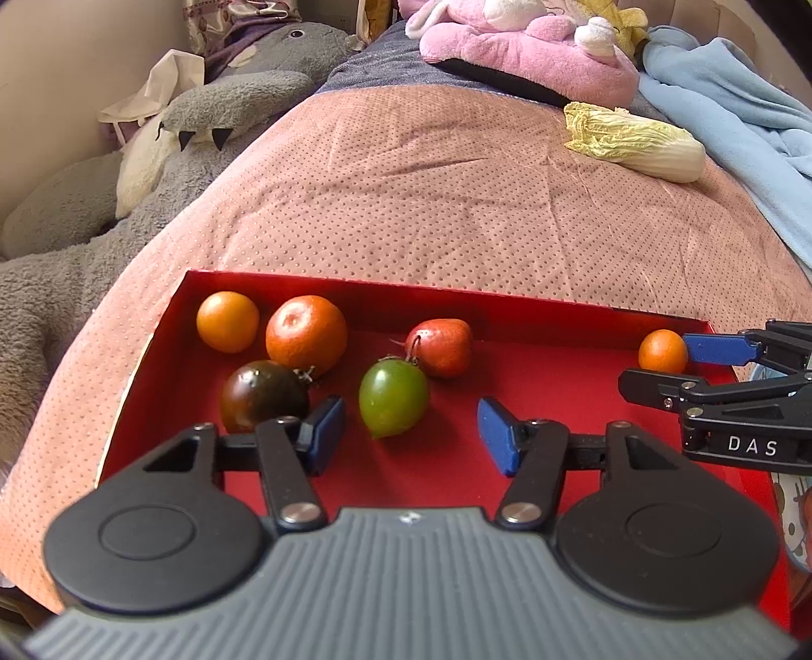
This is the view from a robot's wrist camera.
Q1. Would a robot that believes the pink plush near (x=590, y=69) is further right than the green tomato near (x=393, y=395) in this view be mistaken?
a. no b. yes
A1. a. no

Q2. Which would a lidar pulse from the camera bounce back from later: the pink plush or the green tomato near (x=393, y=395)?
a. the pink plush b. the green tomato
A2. a. the pink plush

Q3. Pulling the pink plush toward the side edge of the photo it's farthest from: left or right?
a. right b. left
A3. b. left

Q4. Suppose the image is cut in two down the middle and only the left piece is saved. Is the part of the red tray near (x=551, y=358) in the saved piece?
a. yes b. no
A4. b. no

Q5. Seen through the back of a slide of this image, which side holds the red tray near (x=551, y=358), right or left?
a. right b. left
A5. b. left

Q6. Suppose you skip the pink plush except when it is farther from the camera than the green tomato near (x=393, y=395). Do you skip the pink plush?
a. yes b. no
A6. b. no

